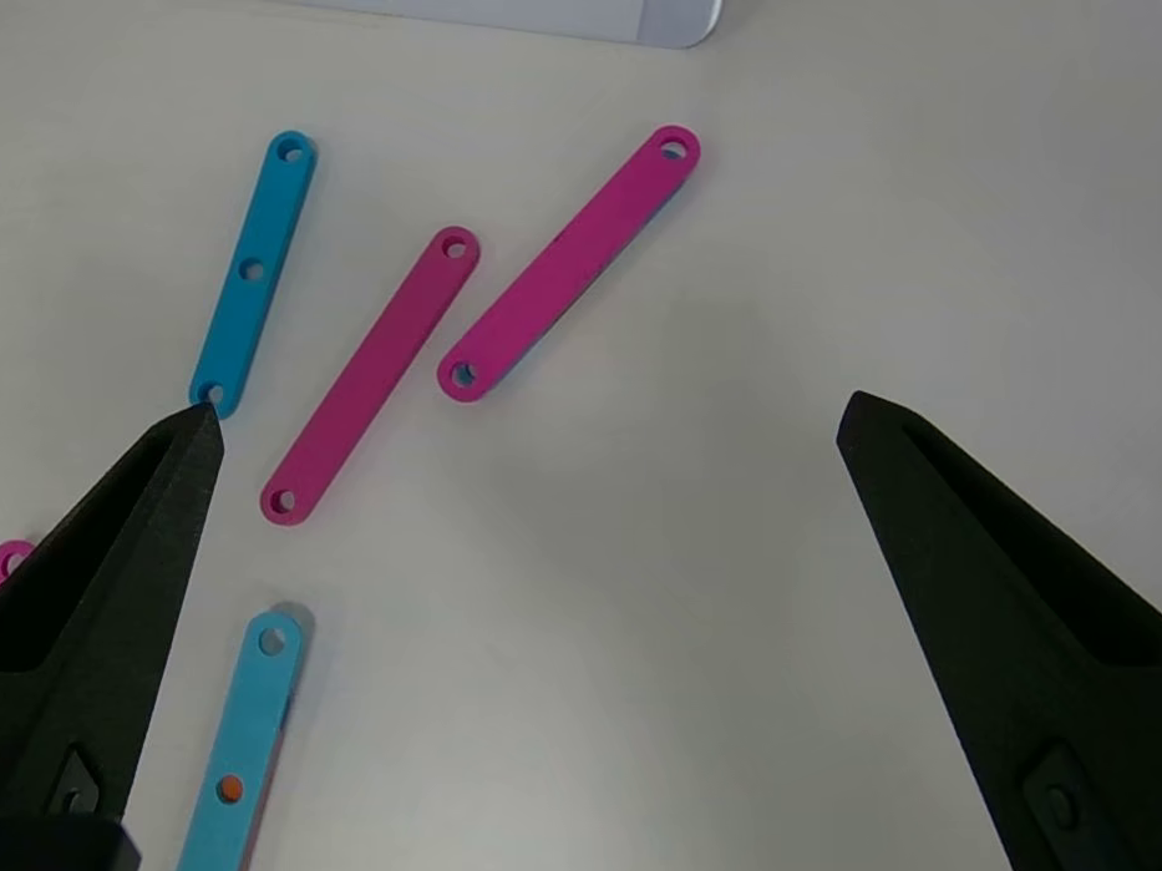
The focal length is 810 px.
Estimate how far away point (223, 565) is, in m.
0.294
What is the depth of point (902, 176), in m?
0.291
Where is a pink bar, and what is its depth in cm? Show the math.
Position in the image: (365, 384)
Endpoints: (272, 522), (467, 230)
Apparent span = √((467 − 272)² + (522 − 230)²) = 351 px
Actual span ≈ 12.7 cm
Depth = focal length × actual span ÷ apparent span = 810 × 12.7 ÷ 351 = 29.3 cm
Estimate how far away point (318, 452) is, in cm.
28.6
